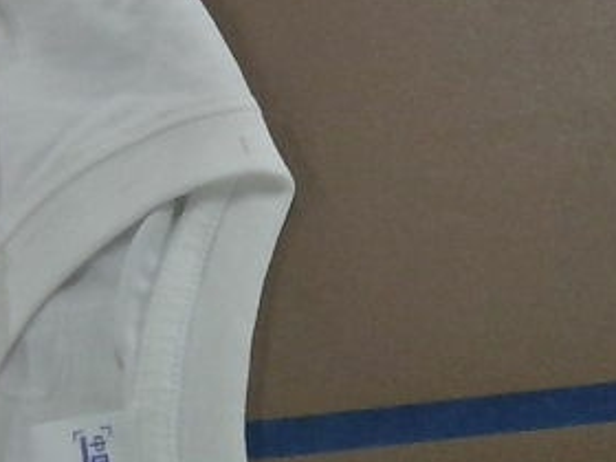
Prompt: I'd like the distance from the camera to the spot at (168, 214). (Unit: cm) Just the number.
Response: 28.1

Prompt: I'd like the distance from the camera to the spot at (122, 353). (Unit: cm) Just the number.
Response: 27.0

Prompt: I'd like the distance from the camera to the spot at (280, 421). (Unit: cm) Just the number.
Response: 26.0

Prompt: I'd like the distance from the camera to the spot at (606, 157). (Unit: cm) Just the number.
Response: 26.6

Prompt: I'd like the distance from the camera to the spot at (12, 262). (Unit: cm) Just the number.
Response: 28.5

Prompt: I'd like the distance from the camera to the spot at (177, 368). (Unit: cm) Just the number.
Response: 26.6

